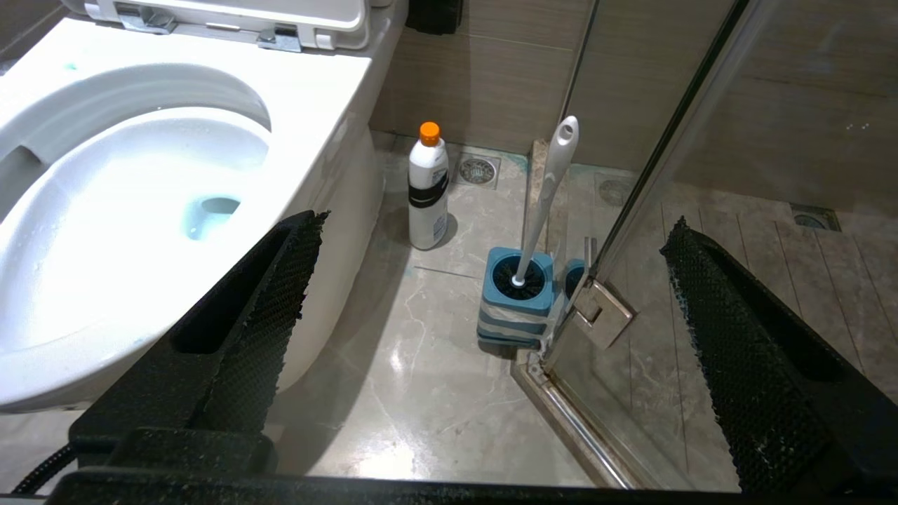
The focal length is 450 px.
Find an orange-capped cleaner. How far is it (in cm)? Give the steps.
Pixel: (429, 189)
Opposite edges: (407, 185), (448, 185)
Size in pixels = 448 - 407 = 41 px
Physical size: about 7.4 cm
Distance = focal length * physical size / size in pixels = 450 * 7.4 / 41 = 81.2 cm
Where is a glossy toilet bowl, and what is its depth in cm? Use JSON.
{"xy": [105, 211], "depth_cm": 55.6}
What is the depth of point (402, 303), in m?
0.829
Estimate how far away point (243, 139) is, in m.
0.588
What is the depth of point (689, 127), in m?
0.310
